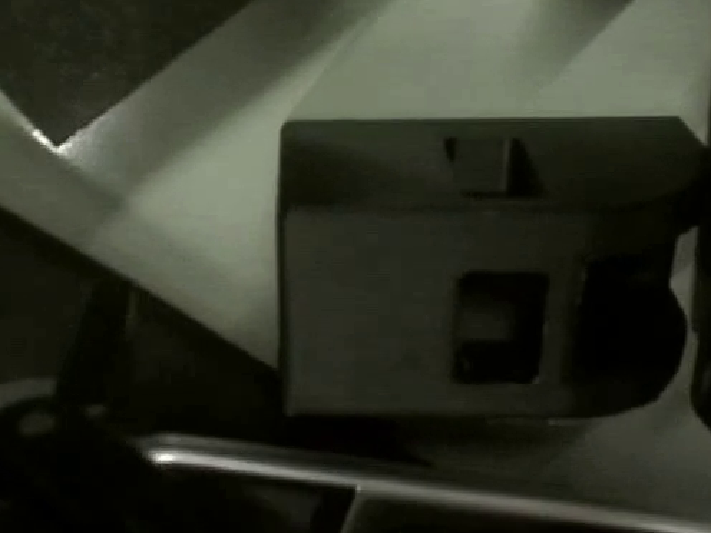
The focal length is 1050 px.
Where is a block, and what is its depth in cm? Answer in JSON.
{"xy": [476, 239], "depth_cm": 18.2}
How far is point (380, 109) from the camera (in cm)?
22.2
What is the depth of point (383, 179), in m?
0.193
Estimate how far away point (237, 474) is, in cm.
21.6
